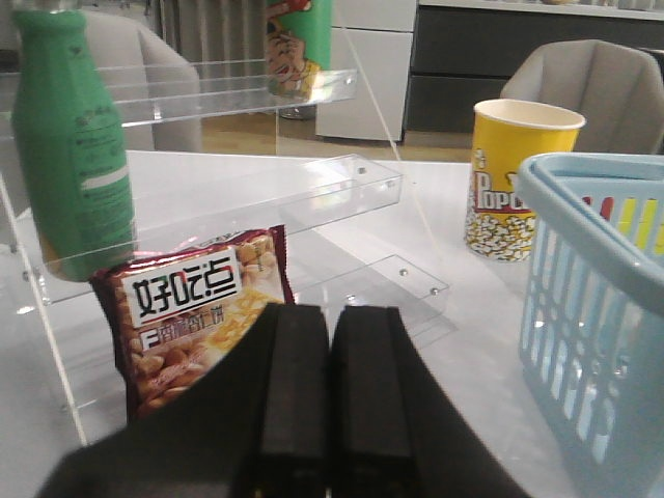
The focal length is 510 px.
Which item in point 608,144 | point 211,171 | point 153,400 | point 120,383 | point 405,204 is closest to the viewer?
point 153,400

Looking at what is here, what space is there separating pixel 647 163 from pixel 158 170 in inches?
27.28

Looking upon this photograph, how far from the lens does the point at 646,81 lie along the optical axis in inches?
57.90

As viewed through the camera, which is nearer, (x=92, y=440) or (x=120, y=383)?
(x=92, y=440)

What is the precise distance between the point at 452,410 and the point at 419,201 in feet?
2.371

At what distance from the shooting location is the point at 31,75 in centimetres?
30.8

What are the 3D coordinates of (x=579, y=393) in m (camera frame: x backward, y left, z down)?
(-0.349, -0.168, 0.114)

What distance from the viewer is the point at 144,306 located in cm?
33.6

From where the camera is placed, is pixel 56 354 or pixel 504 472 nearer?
pixel 504 472

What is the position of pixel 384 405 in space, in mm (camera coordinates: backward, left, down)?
(-79, -8, 28)

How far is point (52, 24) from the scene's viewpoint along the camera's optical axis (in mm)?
297

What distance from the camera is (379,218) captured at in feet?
2.397

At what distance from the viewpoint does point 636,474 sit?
1.018 ft

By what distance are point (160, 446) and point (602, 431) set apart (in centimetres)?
34.0

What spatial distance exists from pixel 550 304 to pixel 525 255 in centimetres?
26.1

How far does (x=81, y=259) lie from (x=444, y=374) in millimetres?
306

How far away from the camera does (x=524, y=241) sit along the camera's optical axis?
2.023ft

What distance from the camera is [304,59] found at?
49.0 centimetres

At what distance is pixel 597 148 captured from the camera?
158.3 cm

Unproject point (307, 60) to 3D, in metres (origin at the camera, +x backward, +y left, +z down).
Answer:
(-0.491, 0.024, -0.159)

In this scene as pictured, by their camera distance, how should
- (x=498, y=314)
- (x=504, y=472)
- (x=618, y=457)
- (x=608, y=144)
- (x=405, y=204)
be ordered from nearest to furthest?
(x=504, y=472), (x=618, y=457), (x=498, y=314), (x=405, y=204), (x=608, y=144)

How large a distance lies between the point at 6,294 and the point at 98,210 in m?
0.252

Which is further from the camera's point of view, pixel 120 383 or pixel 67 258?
pixel 120 383
